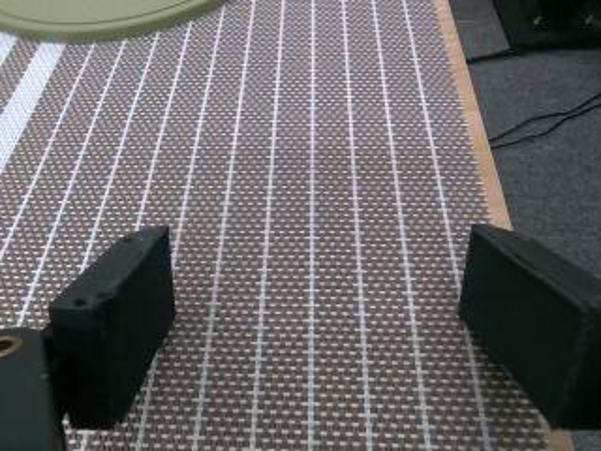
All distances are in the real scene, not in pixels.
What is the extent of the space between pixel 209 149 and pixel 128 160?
2.7 centimetres

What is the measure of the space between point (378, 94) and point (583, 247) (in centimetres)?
89.7

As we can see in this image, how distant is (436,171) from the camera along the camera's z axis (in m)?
0.128

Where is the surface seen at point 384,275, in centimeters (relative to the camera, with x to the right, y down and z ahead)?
(2.2, 1.3, 11.0)

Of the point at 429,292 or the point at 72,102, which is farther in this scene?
the point at 72,102

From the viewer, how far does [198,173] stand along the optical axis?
128 millimetres

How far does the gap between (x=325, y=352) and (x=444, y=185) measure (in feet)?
0.205

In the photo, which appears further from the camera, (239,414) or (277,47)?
(277,47)

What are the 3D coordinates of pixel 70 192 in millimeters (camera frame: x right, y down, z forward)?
(-73, -10, 125)

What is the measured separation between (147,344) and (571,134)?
3.883 ft

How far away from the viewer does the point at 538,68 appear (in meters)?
1.133

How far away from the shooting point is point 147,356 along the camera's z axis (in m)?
0.076

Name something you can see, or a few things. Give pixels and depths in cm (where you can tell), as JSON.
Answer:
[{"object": "plate", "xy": [85, 17]}, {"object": "mat", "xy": [310, 188], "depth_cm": 12.5}]

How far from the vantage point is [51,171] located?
0.130 m

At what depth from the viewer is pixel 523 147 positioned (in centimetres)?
98.9

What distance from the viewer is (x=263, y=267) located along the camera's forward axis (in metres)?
0.112

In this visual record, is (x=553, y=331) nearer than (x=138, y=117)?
Yes

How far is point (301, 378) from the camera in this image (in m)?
0.097
